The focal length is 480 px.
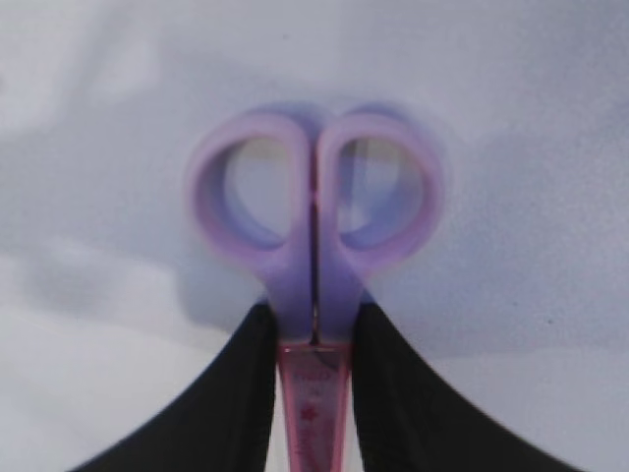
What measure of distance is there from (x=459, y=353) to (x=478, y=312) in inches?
0.52

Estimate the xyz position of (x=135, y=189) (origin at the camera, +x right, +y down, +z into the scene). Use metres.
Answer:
(-0.037, -0.006, 0.099)

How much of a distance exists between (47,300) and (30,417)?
0.135 feet

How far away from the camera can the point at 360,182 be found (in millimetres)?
96

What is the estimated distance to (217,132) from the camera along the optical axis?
9.1 cm

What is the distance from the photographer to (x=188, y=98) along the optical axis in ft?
0.296

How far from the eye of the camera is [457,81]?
89 mm

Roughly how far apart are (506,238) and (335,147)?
0.044m

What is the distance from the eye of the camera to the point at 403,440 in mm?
66

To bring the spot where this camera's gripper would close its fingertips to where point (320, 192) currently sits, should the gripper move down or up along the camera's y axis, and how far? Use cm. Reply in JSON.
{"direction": "up", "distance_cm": 3.1}

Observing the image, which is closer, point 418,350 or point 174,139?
point 174,139

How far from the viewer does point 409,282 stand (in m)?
0.110

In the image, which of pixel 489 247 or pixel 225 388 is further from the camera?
pixel 489 247

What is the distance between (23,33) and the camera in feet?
0.279

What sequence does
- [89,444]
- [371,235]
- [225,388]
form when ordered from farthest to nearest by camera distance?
[89,444]
[371,235]
[225,388]

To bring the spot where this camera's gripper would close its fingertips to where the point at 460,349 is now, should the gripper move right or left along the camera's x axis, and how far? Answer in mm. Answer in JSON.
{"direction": "right", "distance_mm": 37}

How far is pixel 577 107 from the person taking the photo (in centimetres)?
9.1

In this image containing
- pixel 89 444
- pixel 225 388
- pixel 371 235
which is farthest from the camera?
pixel 89 444

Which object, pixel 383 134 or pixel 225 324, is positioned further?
pixel 225 324

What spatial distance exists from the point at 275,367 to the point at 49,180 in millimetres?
62

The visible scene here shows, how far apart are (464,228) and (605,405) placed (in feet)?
0.231

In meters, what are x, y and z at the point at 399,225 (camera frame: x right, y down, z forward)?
(0.017, 0.002, 0.101)

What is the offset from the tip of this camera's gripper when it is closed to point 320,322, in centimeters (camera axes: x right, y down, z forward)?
(0.2, -0.2, -1.2)

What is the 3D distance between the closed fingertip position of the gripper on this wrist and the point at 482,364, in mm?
44

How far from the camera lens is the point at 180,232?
10.3 centimetres

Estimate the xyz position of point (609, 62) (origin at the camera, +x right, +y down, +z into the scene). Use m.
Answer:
(0.053, -0.028, 0.088)

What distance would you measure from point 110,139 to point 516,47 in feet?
0.253
